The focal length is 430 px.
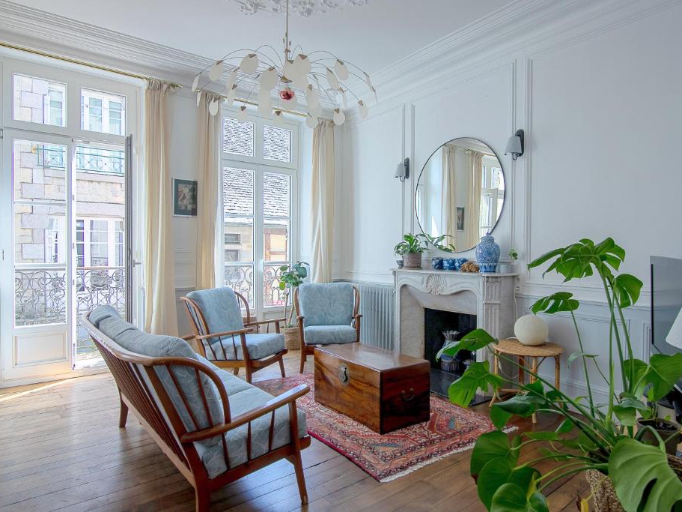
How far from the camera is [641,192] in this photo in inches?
122

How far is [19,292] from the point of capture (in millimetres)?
4021

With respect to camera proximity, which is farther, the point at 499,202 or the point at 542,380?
the point at 499,202

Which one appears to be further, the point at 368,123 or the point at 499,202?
the point at 368,123

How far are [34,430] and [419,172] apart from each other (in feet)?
13.5

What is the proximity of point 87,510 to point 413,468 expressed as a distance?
1688mm

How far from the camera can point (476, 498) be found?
2.22m

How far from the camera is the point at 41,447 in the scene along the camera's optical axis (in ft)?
9.04

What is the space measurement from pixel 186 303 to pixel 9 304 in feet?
5.28

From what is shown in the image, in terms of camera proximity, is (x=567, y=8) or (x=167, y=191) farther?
(x=167, y=191)

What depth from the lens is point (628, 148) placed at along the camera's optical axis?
10.4ft

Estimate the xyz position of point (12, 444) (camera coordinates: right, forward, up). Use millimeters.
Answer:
(-2149, 2807, -1228)

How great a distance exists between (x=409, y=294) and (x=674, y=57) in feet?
9.59

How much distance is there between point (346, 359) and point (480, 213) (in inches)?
79.3

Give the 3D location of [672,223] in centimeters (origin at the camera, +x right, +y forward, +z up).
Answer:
(226, 295, 22)

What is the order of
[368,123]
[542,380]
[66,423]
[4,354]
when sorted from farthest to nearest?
[368,123] → [4,354] → [66,423] → [542,380]

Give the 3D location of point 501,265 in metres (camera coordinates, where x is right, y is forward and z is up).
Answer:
(1.43, 3.86, -0.09)

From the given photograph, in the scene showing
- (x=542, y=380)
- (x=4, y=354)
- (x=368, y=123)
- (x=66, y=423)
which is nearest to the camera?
(x=542, y=380)

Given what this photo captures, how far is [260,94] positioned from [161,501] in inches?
86.4

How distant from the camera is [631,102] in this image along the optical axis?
124 inches

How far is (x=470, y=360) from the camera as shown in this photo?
171 inches

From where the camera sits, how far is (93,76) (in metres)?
4.35

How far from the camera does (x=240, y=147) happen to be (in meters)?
5.43
